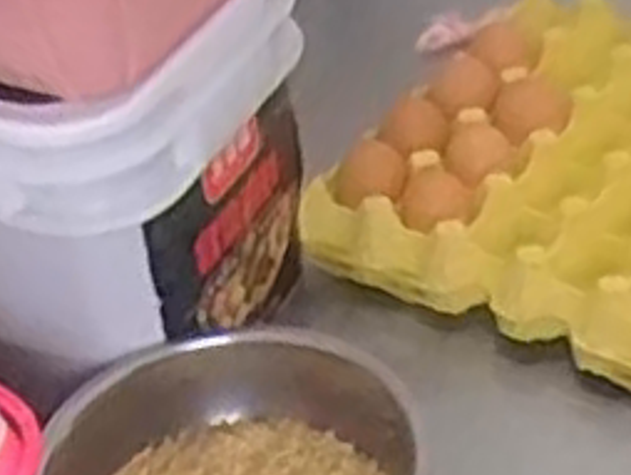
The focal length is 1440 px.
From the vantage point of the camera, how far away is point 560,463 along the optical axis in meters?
0.72

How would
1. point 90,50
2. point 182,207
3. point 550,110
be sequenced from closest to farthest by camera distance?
point 90,50 → point 182,207 → point 550,110

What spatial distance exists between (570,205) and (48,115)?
0.980 feet

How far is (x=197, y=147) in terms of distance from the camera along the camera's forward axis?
0.69m

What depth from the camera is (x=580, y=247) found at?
0.78 m

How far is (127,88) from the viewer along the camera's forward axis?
0.66m

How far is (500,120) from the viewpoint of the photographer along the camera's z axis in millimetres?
870

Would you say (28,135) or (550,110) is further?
(550,110)

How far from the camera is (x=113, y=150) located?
658mm

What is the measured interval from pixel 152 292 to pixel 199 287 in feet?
0.13

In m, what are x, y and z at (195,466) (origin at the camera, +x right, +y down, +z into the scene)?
(-0.059, 0.112, 0.707)

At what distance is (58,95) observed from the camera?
658 millimetres

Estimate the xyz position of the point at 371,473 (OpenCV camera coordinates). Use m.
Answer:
(0.027, 0.115, 0.698)

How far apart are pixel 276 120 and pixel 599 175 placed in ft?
0.63

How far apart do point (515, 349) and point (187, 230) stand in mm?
194

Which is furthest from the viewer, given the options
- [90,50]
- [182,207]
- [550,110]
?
[550,110]

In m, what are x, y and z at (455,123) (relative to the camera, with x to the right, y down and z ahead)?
(0.085, -0.069, 0.869)

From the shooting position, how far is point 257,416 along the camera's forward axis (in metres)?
0.74

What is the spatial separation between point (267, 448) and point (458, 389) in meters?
0.14

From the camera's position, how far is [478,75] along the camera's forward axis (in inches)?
34.95

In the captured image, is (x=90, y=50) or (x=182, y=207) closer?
(x=90, y=50)

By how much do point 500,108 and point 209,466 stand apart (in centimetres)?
29.9
